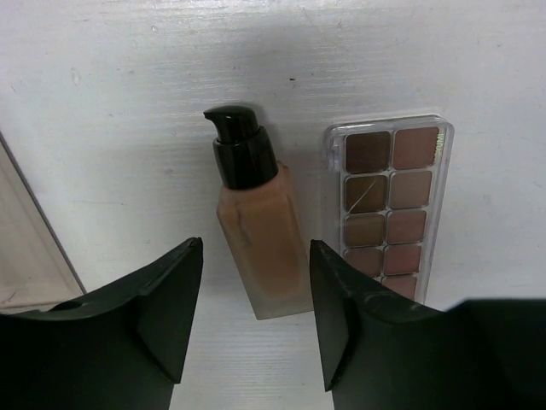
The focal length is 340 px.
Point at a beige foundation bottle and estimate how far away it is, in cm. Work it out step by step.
Pixel: (257, 205)
Edge pixels: (219, 218), (294, 203)
Apparent span = √((294 - 219)² + (218 - 203)²) = 76 px
Actual span ≈ 3.1 cm
Depth = focal length · actual span / apparent span = 340 · 3.1 / 76 = 13.9 cm
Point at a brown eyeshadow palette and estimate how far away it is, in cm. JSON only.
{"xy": [384, 183], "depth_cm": 15.7}
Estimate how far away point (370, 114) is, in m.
0.144
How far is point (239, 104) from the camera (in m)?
0.142
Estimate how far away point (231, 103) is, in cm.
14.3
